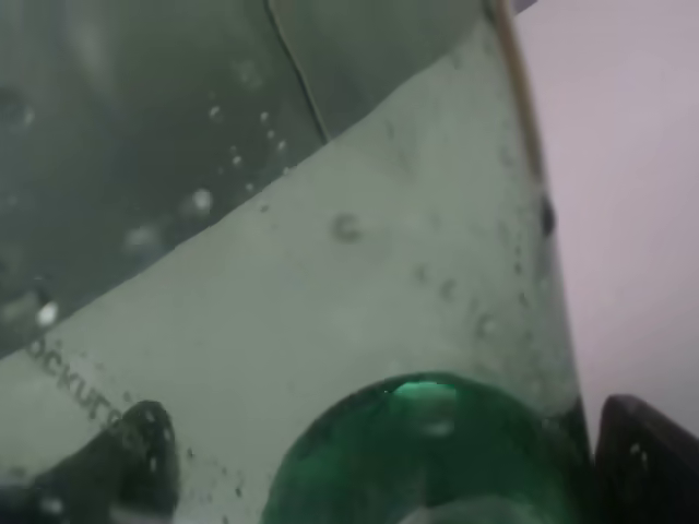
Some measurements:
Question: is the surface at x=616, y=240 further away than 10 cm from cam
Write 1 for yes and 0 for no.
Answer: 1

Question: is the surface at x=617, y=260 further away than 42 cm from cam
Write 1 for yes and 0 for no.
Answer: 0

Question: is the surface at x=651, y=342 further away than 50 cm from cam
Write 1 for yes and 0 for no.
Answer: 0

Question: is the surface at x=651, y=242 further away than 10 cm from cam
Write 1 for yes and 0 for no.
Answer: 1

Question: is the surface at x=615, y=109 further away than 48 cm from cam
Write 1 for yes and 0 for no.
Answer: 0

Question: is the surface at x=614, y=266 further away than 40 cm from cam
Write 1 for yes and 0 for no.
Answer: 0

